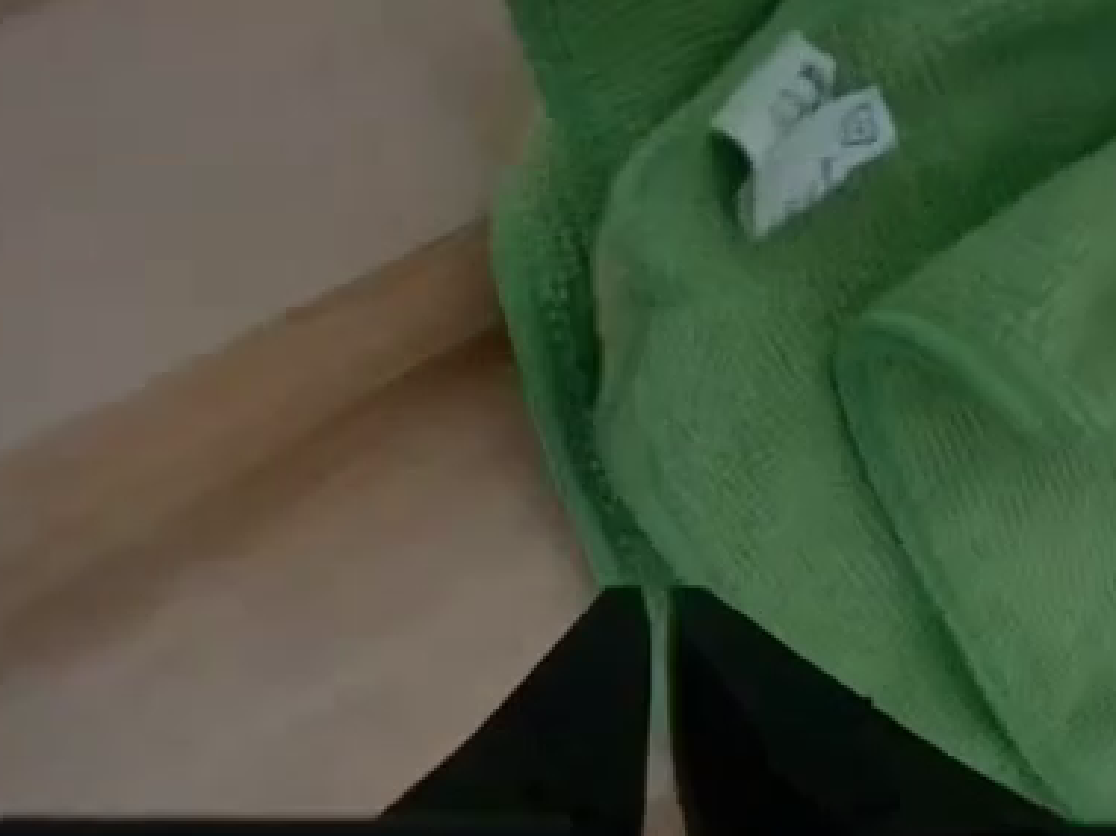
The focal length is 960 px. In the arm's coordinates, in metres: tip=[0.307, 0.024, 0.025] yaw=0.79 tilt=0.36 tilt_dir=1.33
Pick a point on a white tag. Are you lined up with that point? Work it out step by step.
White tag: pixel (842, 137)
Where the gripper would land: (571, 559)
Offset right in the picture ~ 0.034 m
Offset up in the picture ~ 0.059 m
Picture right, in the arm's axes = (cos(yaw), sin(yaw)) = (cos(0.79), sin(0.79)) = (0.704, 0.710)
Picture up, in the arm's axes = (-sin(yaw), cos(yaw)) = (-0.710, 0.704)
Move = offset right * picture right + offset up * picture up = 0.034 * (0.704, 0.710) + 0.059 * (-0.710, 0.704) = (-0.018, 0.066) m
Goal = tip + move = (0.307, 0.024) + (-0.018, 0.066) = (0.289, 0.090) m
Length of the move = sqrt((-0.018)**2 + 0.066**2) = 0.068 m
Lined up (within 0.02 m)? 0.068 >= 0.02, so no
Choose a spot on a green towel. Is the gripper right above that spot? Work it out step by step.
Green towel: pixel (1031, 426)
Where the gripper would land: (571, 559)
Offset right in the picture ~ 0.059 m
Offset up in the picture ~ 0.020 m
Picture right, in the arm's axes = (cos(yaw), sin(yaw)) = (cos(0.79), sin(0.79)) = (0.704, 0.710)
Picture up, in the arm's axes = (-sin(yaw), cos(yaw)) = (-0.710, 0.704)
Move = offset right * picture right + offset up * picture up = 0.059 * (0.704, 0.710) + 0.020 * (-0.710, 0.704) = (0.027, 0.056) m
Goal = tip + move = (0.307, 0.024) + (0.027, 0.056) = (0.334, 0.080) m
Length of the move = sqrt(0.027**2 + 0.056**2) = 0.062 m
Lined up (within 0.02 m)? 0.062 >= 0.02, so no
